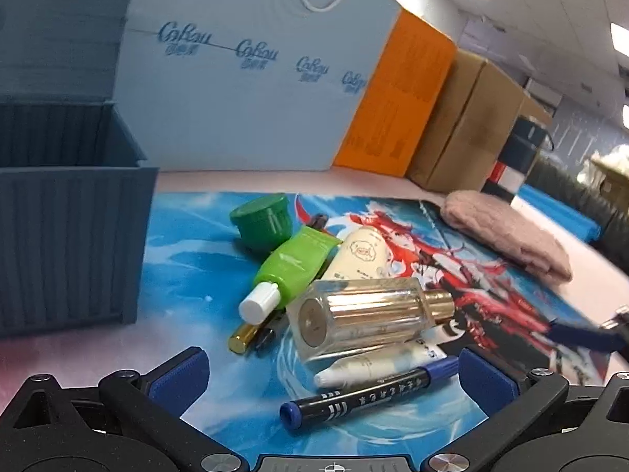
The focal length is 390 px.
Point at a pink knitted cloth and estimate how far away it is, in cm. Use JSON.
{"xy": [478, 214], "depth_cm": 55.8}
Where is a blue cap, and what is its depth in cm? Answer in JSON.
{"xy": [440, 369], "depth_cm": 24.3}
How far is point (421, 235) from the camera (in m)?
0.487
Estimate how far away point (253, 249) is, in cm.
29.8
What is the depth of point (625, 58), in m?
3.125
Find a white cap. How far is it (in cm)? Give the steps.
Position in the image: (264, 299)
Edge pixels: (243, 321), (277, 285)
Apparent size = sqrt((277 - 243)^2 + (321 - 285)^2) = 50 px
True size ≈ 2.8 cm
Depth = focal length * true size / apparent size = 390 * 2.8 / 50 = 21.8 cm
